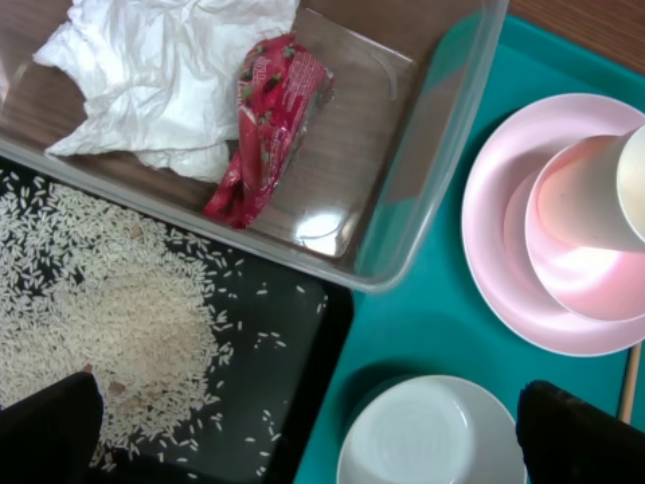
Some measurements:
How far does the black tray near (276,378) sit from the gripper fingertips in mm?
215 mm

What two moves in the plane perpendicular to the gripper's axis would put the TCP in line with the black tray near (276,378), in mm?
left: 24 mm and down: 143 mm

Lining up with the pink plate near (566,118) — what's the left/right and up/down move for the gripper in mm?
right: 190 mm and up: 13 mm

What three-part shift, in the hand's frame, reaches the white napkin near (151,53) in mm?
left: 96 mm, up: 60 mm and forward: 213 mm

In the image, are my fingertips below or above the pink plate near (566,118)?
below

